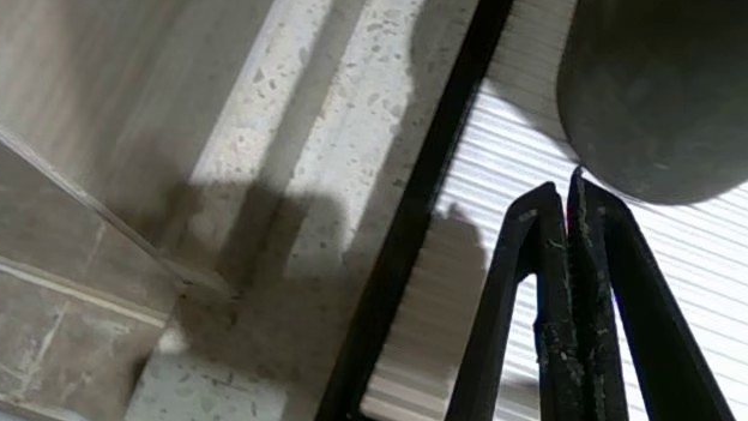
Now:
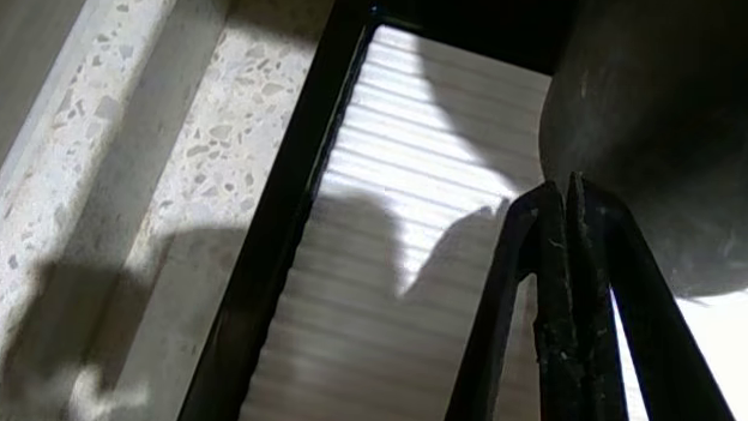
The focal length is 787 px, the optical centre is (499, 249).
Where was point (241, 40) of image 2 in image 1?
out of view
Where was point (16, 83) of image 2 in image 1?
out of view
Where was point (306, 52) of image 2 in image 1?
out of view
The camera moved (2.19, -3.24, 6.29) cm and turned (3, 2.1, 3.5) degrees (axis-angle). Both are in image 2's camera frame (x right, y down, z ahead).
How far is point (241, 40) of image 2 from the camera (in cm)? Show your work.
In image 1: out of view, so can't triangulate
Depth ≈ 21.0 cm
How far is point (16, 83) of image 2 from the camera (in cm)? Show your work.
In image 1: out of view, so can't triangulate
Depth ≈ 15.2 cm
